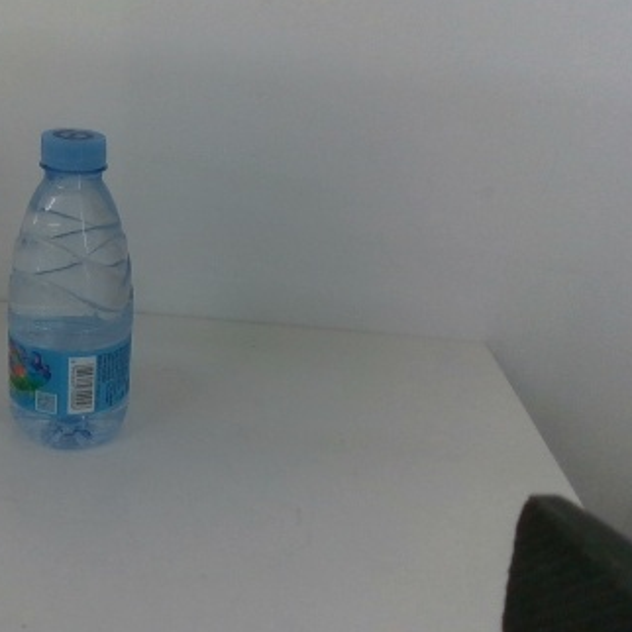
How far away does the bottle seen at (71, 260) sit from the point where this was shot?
17.3 in

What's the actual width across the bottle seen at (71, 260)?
2.4 in

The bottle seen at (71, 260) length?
6.6 in

